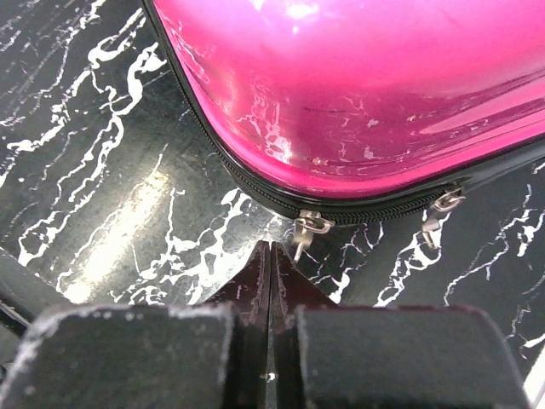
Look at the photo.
[request] Which is more close to camera, the spot at pixel x=238, y=332 or the spot at pixel x=99, y=216? Return JSON.
[reply] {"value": "spot at pixel x=238, y=332"}
[request] I need the actual distance from the spot at pixel x=238, y=332 to the spot at pixel x=509, y=246, not the on-screen one. Use cm. Return JSON.
[reply] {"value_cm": 29.4}
[request] Guess how far the spot at pixel x=438, y=297 is from the lens. Use cm. Return JSON.
[reply] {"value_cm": 25.9}
[request] depth from camera for the spot at pixel x=103, y=275
Use cm. Return JSON.
[reply] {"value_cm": 26.7}
[request] Work out how far the spot at pixel x=509, y=246 is from the camera's viewpoint. Use cm. Return JSON.
[reply] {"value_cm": 26.3}
[request] From this vantage point, how far off is the spot at pixel x=444, y=261? Use cm. Return JSON.
[reply] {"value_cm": 26.3}
[request] Say the depth of the spot at pixel x=458, y=282. Use cm. Return JSON.
[reply] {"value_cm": 26.0}
